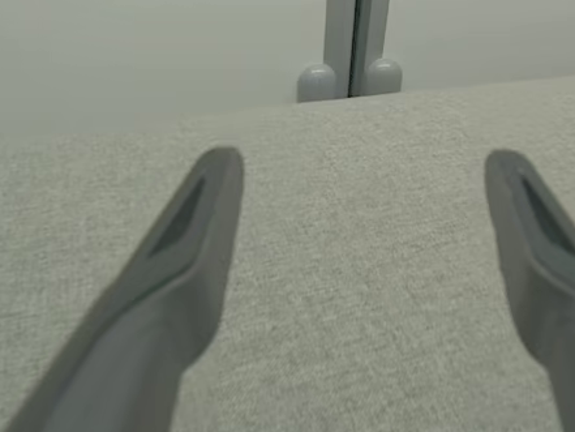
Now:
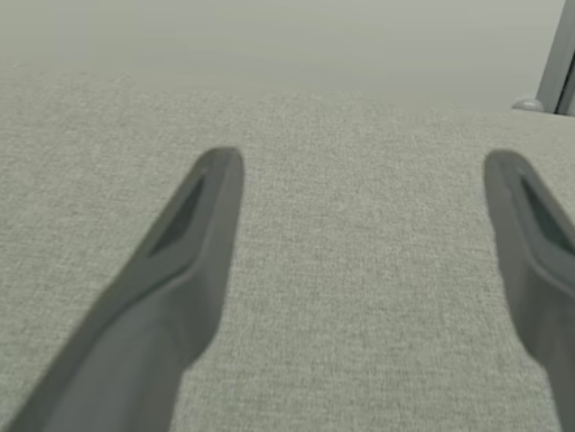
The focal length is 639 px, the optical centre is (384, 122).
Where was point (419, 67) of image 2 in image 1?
[164, 56]
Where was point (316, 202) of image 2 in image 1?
out of view
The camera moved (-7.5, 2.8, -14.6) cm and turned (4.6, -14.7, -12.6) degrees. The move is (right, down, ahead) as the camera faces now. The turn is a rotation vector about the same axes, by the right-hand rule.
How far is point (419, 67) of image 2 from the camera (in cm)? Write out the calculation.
Match in image 1: (164, 56)
Lens distortion: small
Corrected for the turn = (164, 56) rotated by (-4.6, 14.7, 12.6) degrees = (349, 83)
Parallax in x = 349 - 419 = -70 px
Pixels from centre = 349 - 384 = -35 px
Depth = (focal length * move right - pixels from centre * move ahead) / parallax = (639 * (-7.5) - (-35) * (-14.6)) / (-70) = (-4792.5 - 511) / (-70) = -5303.5 / (-70) = 75.8 cm
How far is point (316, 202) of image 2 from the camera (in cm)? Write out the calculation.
Match in image 1: out of view, so can't triangulate
Estimated depth: about 31.8 cm
